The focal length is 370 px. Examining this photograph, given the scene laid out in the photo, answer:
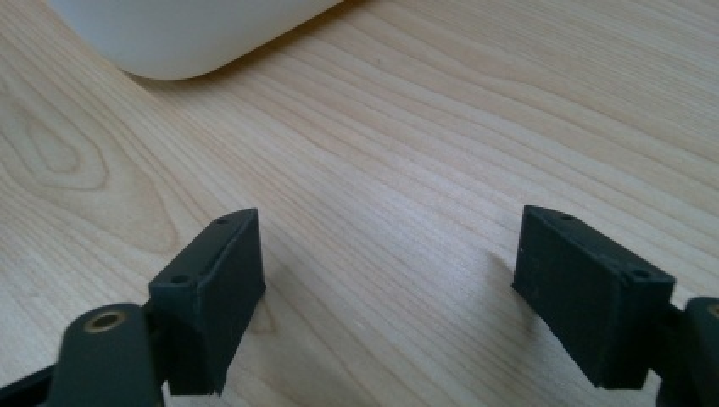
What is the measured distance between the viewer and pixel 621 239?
11.7 centimetres

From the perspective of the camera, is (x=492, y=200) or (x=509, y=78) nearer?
(x=492, y=200)

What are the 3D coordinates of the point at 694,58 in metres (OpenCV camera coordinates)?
(0.144, -0.062, 0.157)

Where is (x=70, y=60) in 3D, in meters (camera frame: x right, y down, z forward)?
(-0.124, -0.062, 0.158)

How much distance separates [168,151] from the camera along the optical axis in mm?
134

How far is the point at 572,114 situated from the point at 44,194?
7.61 inches

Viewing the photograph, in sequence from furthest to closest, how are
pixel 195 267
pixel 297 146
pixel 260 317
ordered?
pixel 297 146, pixel 260 317, pixel 195 267

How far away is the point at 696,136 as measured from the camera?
0.449 feet

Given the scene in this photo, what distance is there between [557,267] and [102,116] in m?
0.162

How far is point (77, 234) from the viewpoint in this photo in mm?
118

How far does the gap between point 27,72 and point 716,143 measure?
0.273 meters

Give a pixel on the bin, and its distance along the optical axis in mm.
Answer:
(185, 33), 128 mm

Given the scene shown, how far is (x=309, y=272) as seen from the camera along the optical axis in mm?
112

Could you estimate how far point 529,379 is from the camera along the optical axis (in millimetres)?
97

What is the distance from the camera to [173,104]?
0.145m

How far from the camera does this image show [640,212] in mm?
121

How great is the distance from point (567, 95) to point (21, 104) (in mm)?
217

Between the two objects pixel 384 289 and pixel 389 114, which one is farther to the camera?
pixel 389 114
